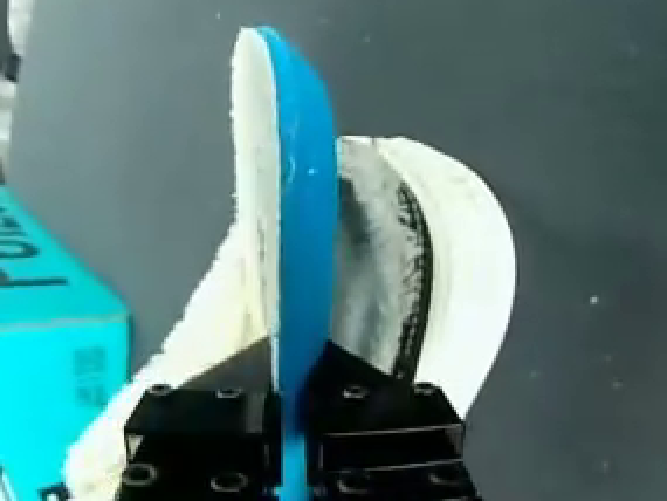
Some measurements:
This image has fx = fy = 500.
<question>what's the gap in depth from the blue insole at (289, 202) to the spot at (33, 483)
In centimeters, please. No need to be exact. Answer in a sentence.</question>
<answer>Taking the blue insole at (289, 202) as the reference, the spot at (33, 483) is farther away by 17 cm.</answer>
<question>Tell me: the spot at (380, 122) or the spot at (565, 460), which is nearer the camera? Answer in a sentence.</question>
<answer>Comparing the spot at (380, 122) with the spot at (565, 460), the nearer to the camera is the spot at (565, 460).</answer>
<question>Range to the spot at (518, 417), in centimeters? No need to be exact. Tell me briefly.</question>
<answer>The spot at (518, 417) is at a depth of 15 cm.</answer>
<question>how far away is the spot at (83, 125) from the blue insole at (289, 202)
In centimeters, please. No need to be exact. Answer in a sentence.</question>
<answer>From the blue insole at (289, 202) to the spot at (83, 125) it is 33 cm.</answer>
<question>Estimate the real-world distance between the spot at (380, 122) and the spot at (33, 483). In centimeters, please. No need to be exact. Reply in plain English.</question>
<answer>Straight-line distance, the spot at (380, 122) to the spot at (33, 483): 32 cm.</answer>
